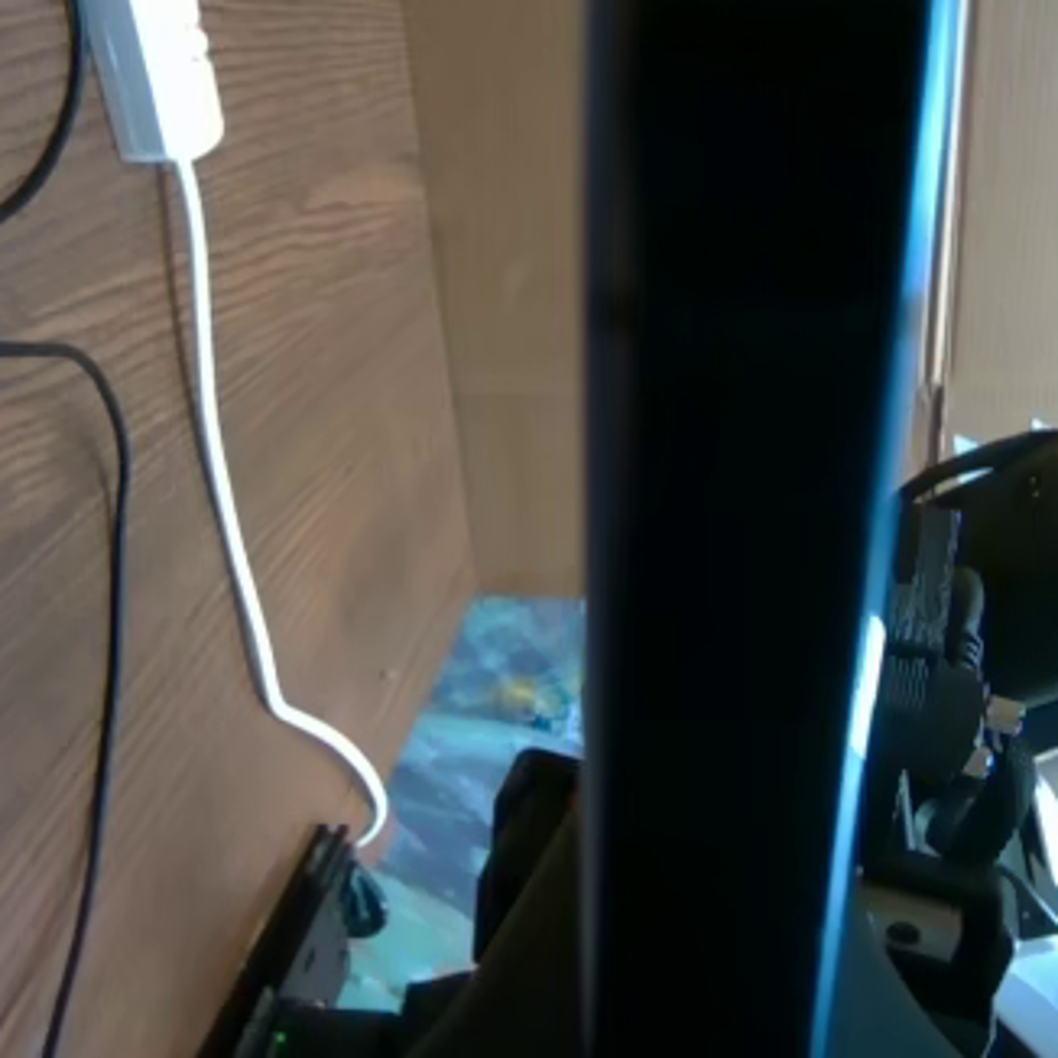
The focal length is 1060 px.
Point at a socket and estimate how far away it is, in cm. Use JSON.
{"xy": [157, 21], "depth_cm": 45.0}
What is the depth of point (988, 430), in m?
0.931
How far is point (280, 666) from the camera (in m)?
0.613
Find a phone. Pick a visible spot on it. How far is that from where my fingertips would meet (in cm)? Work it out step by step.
Where the fingertips would meet: at (632, 849), depth ≈ 9.5 cm
Phone: at (774, 378), depth ≈ 4.7 cm
Forward = object depth - fingertip depth = 4.7 - 9.5 = -4.8 cm
Right of the fingertips ≈ 0.7 cm
Down from the fingertips ≈ -3.8 cm
Distance = √(forward² + right² + down²) = √((-4.8)² + 0.7² + (-3.8)²) = 6.2 cm
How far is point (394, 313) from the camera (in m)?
0.819
